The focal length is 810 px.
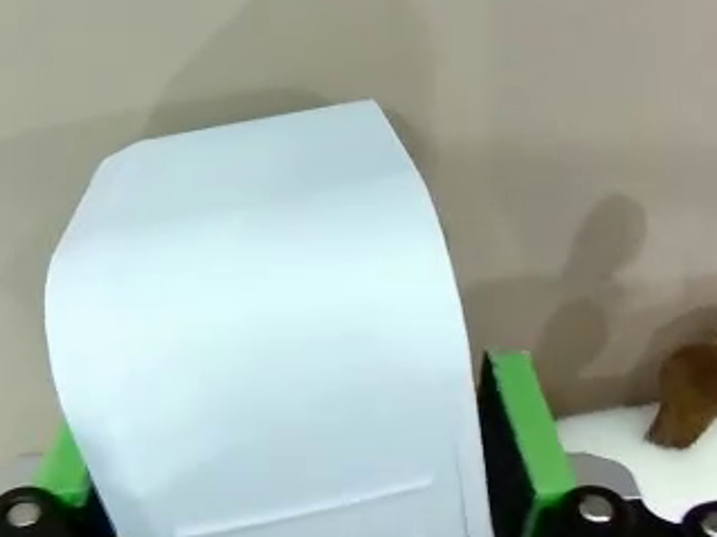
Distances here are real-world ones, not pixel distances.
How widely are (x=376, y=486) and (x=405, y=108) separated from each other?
0.079 m

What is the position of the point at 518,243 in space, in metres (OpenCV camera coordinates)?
(0.033, -0.005, 0.165)

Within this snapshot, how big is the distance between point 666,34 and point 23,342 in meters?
0.146

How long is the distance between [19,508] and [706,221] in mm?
146

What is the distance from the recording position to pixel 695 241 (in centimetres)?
17.1

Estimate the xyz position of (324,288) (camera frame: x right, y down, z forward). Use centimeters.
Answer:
(-0.4, 0.2, 8.7)

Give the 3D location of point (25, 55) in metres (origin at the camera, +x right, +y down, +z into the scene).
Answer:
(-0.061, -0.039, 0.137)

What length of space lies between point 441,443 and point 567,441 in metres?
0.074

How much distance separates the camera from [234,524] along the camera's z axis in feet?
0.311

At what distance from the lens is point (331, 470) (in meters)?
0.093

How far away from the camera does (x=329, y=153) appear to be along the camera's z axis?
10.5cm

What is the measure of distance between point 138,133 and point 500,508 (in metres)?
0.091

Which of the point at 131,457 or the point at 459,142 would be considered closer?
the point at 131,457

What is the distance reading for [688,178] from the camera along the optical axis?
0.539 feet

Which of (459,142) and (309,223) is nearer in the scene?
(309,223)

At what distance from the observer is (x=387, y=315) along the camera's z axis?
0.088 metres

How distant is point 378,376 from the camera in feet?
0.295

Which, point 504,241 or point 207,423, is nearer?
point 207,423

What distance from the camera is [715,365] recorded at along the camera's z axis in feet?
0.503

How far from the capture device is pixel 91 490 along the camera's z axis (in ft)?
0.341

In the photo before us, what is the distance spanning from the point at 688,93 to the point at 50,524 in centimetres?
14.0
